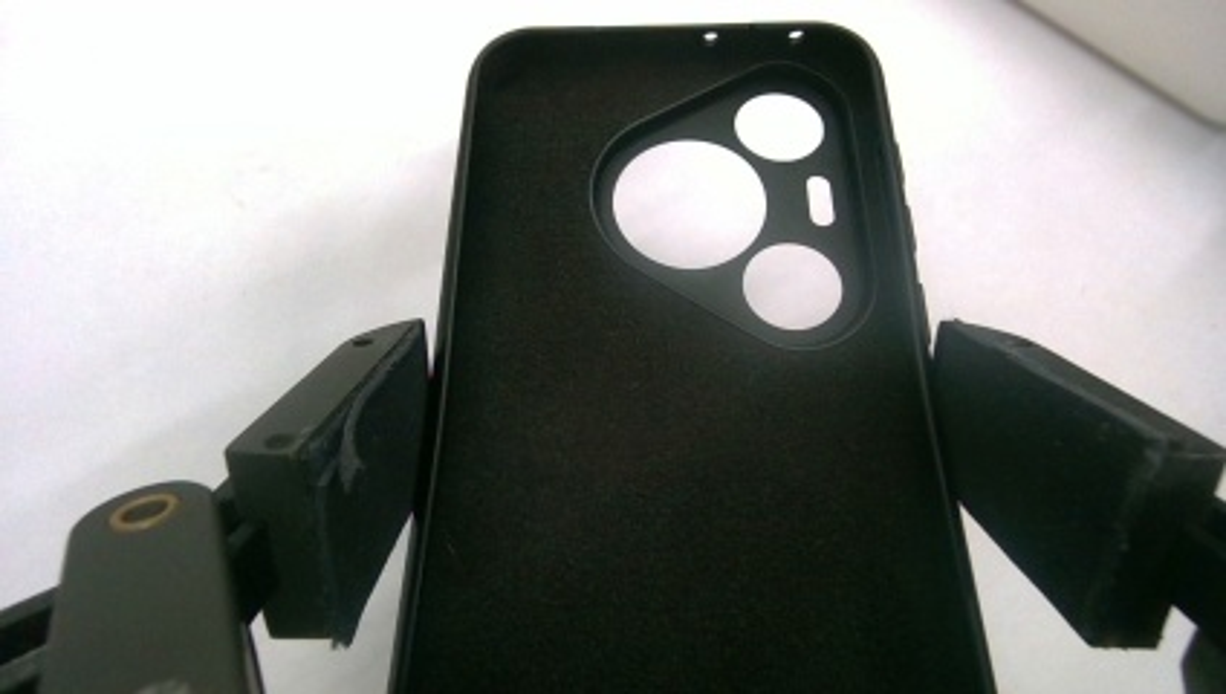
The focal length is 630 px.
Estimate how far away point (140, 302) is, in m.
0.165
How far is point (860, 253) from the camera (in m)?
0.098
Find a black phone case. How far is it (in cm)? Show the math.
Position in the image: (692, 530)
Opposite edges: (436, 357), (925, 360)
Size in pixels = √((925 - 436)² + (360 - 357)²) = 489 px
Actual size ≈ 7.1 cm
Depth = focal length × actual size / size in pixels = 630 × 7.1 / 489 = 9.1 cm
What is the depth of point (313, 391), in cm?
7.3
